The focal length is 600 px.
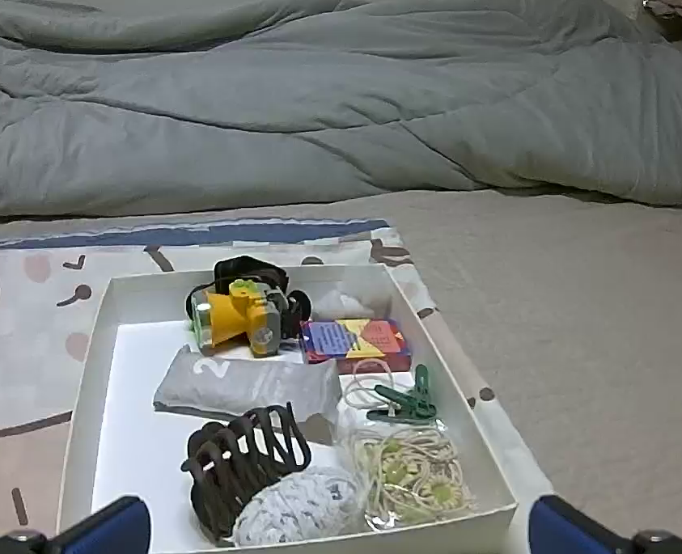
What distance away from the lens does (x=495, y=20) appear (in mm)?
1118

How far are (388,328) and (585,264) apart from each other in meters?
0.35

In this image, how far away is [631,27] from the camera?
1.20m

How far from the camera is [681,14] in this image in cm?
117.6

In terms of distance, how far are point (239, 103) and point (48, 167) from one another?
28.5 cm

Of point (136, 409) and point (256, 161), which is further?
point (256, 161)

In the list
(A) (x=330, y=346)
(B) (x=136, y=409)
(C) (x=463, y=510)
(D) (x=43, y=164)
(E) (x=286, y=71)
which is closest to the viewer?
(C) (x=463, y=510)

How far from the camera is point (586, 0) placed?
1.17 metres

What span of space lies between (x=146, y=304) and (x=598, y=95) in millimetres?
848

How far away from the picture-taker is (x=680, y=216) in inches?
37.08

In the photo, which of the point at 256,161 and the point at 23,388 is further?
the point at 256,161

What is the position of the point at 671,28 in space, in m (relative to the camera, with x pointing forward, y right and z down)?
(1.306, 0.850, -0.675)

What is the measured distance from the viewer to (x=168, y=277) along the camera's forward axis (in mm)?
556

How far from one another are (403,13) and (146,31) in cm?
48.9

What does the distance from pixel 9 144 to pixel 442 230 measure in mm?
621

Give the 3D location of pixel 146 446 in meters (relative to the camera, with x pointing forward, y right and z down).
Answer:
(0.416, -0.145, 0.123)

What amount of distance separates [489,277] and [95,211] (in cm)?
52.7

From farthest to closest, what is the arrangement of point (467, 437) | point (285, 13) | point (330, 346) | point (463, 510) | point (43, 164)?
point (285, 13) → point (43, 164) → point (330, 346) → point (467, 437) → point (463, 510)

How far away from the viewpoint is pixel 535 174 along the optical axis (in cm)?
92.3

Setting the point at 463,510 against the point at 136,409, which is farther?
the point at 136,409

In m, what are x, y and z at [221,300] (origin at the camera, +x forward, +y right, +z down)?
(0.519, -0.104, 0.019)

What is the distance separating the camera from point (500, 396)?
513 mm

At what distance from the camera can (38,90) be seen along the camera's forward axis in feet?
2.75
